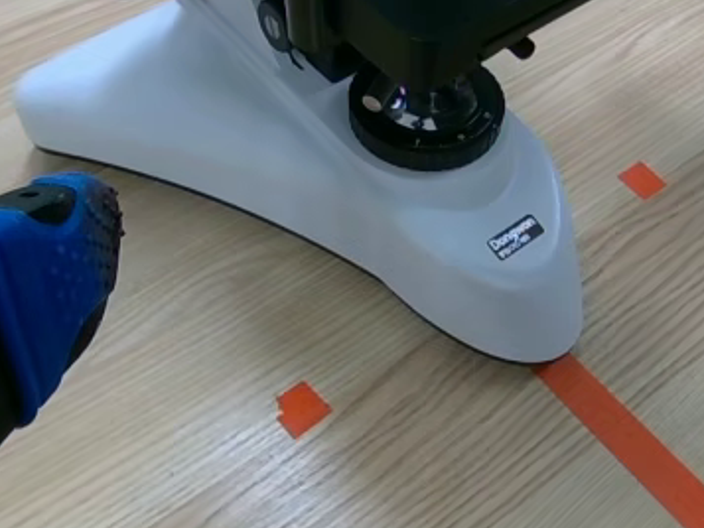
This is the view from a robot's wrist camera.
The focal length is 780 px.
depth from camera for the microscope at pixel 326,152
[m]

~0.326 m

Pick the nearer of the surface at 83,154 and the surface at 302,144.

the surface at 302,144

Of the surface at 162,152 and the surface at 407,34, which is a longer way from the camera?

the surface at 162,152

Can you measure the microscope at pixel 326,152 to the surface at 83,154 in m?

~0.141 m

